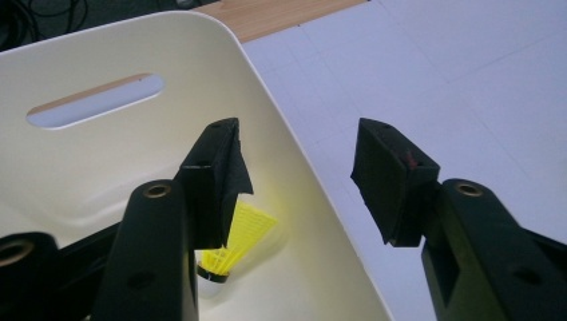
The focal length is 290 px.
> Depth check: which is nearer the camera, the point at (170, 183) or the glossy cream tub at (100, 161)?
the point at (170, 183)
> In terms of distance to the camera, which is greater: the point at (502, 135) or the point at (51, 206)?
the point at (502, 135)
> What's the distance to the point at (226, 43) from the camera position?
16.6 centimetres
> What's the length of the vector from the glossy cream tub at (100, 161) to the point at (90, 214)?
5.5 centimetres
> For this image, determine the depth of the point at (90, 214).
25.4 centimetres
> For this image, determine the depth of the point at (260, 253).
25.4 centimetres
